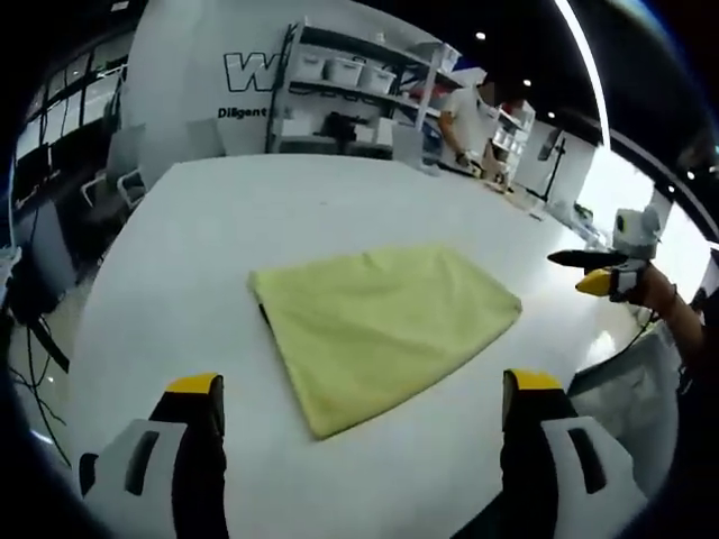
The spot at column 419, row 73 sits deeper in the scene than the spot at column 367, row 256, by 6.2 ft.
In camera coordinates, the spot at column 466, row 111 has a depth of 4.2 ft.
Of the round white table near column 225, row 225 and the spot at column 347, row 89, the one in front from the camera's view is the round white table near column 225, row 225.
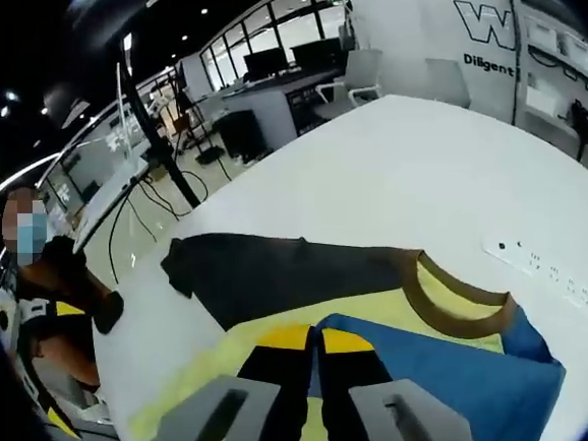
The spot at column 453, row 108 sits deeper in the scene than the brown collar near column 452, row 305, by 1.2 ft.
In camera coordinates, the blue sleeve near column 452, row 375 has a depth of 0.3 ft.
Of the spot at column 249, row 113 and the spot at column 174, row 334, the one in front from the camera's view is the spot at column 174, row 334.
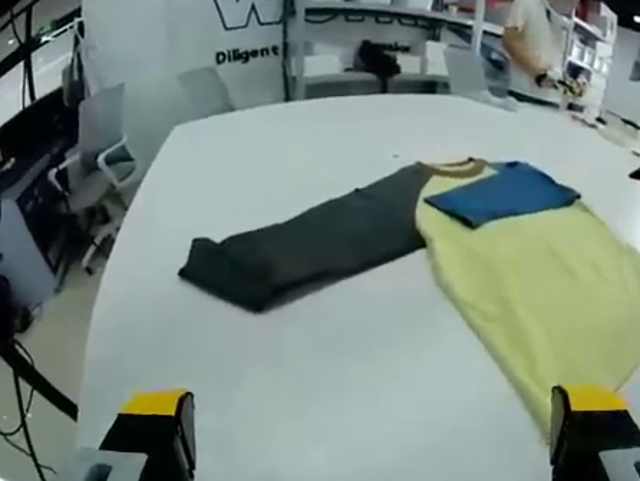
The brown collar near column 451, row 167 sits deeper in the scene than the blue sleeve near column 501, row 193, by 0.3 ft.
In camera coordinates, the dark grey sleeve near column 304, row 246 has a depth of 1.1 ft.
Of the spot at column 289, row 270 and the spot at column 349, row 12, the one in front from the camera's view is the spot at column 289, row 270.
